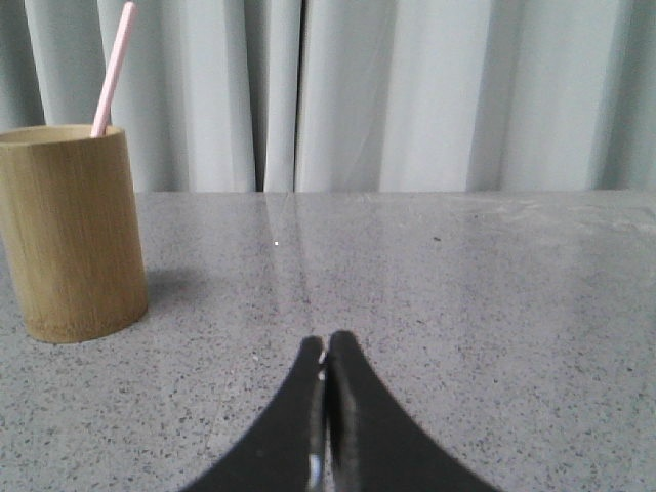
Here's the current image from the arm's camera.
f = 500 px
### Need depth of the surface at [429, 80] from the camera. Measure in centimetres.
66.7

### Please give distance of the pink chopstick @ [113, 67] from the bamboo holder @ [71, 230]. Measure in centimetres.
12.9

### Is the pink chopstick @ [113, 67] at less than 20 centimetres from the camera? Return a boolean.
false

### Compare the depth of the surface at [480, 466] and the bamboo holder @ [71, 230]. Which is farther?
bamboo holder @ [71, 230]

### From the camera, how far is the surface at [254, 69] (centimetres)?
66.8

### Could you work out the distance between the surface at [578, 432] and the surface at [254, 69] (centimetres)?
56.7

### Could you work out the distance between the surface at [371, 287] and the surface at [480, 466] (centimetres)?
19.1

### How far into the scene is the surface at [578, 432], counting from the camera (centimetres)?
25.0

